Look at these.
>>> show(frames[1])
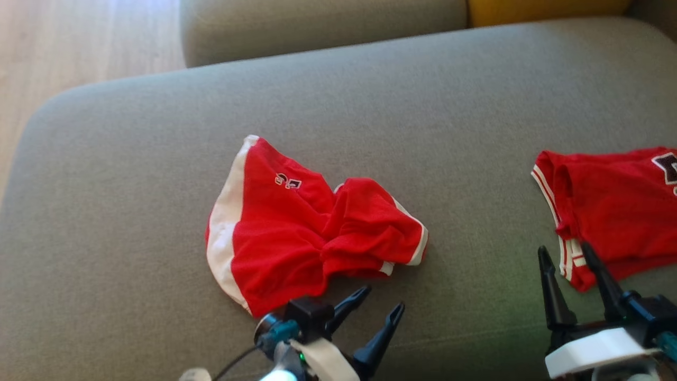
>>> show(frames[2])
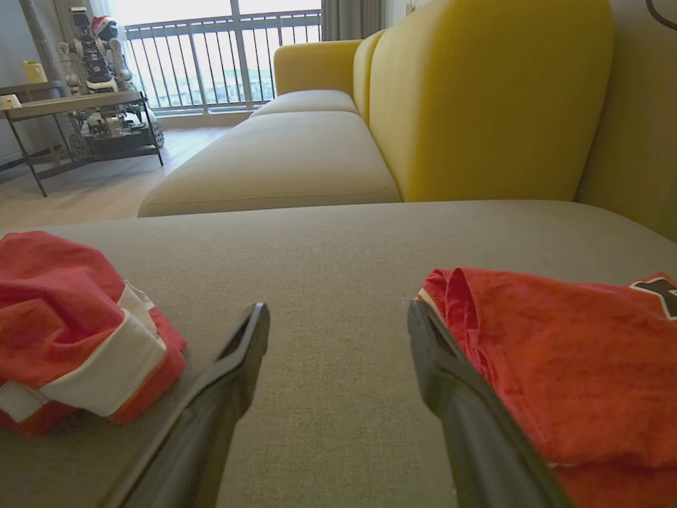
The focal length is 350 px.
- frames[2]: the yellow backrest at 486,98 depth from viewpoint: 60.1 cm
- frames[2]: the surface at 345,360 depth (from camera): 24.5 cm
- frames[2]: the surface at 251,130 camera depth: 128.4 cm
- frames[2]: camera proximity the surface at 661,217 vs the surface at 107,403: the surface at 107,403
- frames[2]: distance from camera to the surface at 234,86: 394.2 cm
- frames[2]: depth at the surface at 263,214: 49.4 cm
